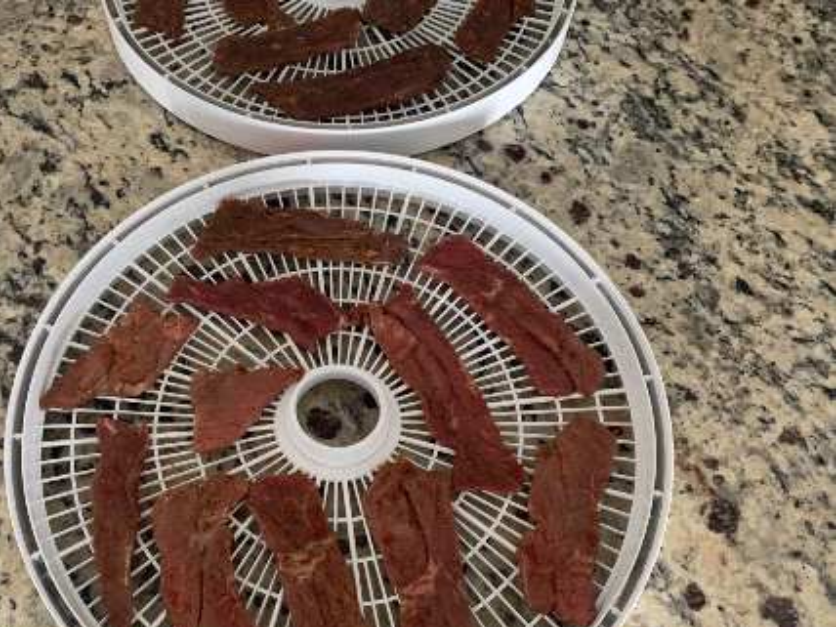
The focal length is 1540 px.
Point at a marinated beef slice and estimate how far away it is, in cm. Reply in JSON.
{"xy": [118, 516], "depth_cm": 76.7}
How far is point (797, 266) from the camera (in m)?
0.885
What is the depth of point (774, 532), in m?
0.797
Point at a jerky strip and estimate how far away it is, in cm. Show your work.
Position in the image: (293, 235)
Edges: (206, 227), (405, 247)
Size in pixels = √((405 - 206)² + (247 - 227)²) = 200 px
True size ≈ 11.0 cm
Distance = focal length · true size / size in pixels = 1540 · 11.0 / 200 = 84.7 cm
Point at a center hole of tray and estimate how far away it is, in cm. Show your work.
Position in the image: (338, 413)
Edges: (297, 411), (377, 415)
Size in pixels = √((377 - 297)² + (415 - 411)²) = 80 px
True size ≈ 4.3 cm
Distance = focal length · true size / size in pixels = 1540 · 4.3 / 80 = 82.8 cm
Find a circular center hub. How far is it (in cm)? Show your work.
Position in the image: (338, 422)
Edges: (276, 428), (399, 417)
Size in pixels = √((399 - 276)² + (428 - 417)²) = 123 px
True size ≈ 6.5 cm
Distance = focal length · true size / size in pixels = 1540 · 6.5 / 123 = 81.4 cm
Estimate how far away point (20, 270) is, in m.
0.863
